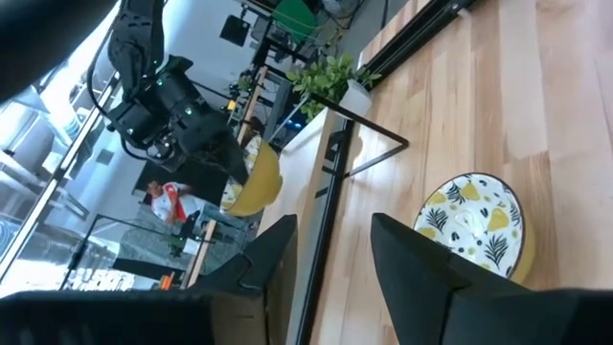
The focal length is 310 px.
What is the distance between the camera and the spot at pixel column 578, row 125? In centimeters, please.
28.0
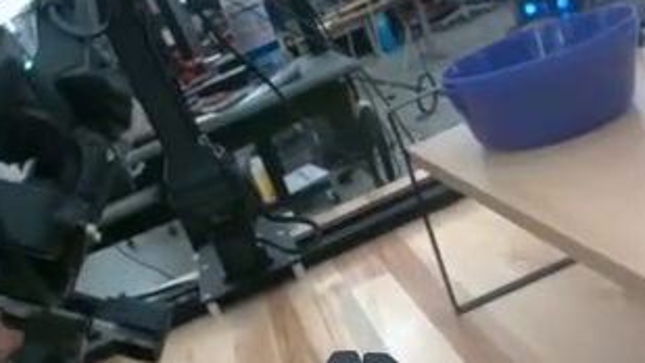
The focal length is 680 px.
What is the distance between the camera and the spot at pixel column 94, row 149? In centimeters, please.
43.9
